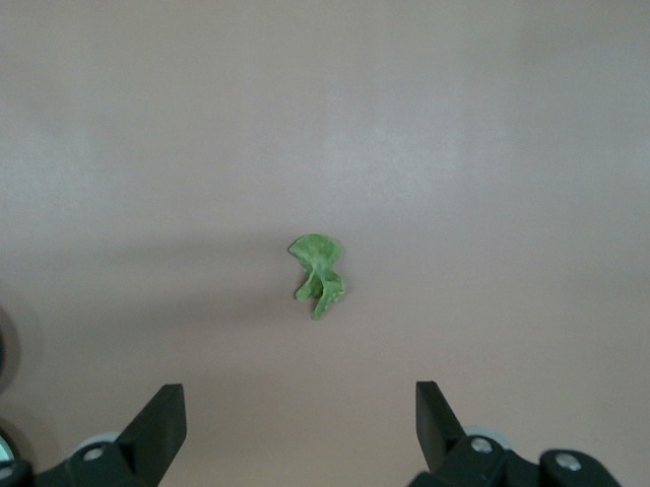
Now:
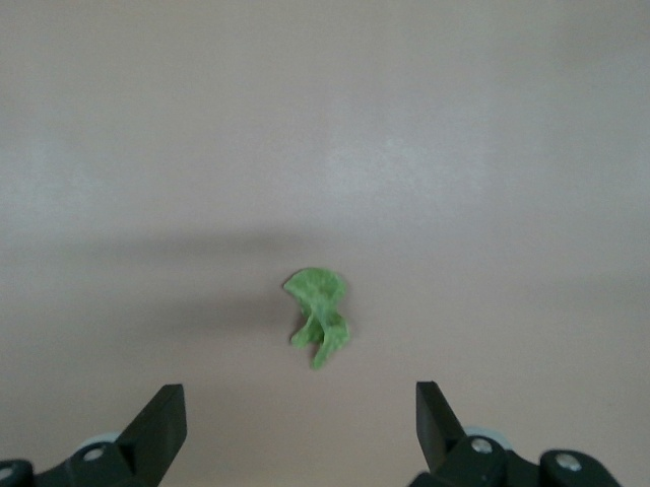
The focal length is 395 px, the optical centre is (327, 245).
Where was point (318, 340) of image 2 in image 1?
[318, 294]
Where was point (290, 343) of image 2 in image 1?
[295, 297]
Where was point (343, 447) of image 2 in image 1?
[339, 386]
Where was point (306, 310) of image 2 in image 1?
[308, 269]
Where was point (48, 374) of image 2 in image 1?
[93, 324]
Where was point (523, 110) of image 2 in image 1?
[488, 101]
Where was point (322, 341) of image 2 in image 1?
[321, 294]
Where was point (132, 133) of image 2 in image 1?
[163, 121]
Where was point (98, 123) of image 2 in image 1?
[134, 113]
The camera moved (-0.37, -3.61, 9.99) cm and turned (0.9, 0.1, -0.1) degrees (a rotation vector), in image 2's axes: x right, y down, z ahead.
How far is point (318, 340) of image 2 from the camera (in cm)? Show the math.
Match in image 1: (318, 294)
Lens distortion: small
With the camera's turn undone = (318, 294) rotated by (-0.9, -0.1, 0.1) degrees = (317, 300)
Parallax in y = 300 - 340 = -40 px
Pixels from centre = 300 - 245 = 55 px
Depth = (focal length * move down - pixels from centre * move ahead) / parallax = (395 * (-3.61) - 55 * 9.99) / (-40) = (-1425.95 - 549.45) / (-40) = -1975.4 / (-40) = 49.4 cm
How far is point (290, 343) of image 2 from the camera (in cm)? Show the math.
Match in image 1: (295, 297)
Lens distortion: small
With the camera's turn undone = (295, 297) rotated by (-0.9, -0.1, 0.1) degrees = (294, 303)
Parallax in y = 303 - 343 = -40 px
Pixels from centre = 303 - 245 = 58 px
Depth = (focal length * move down - pixels from centre * move ahead) / parallax = (395 * (-3.61) - 58 * 9.99) / (-40) = (-1425.95 - 579.42) / (-40) = -2005.37 / (-40) = 50.1 cm
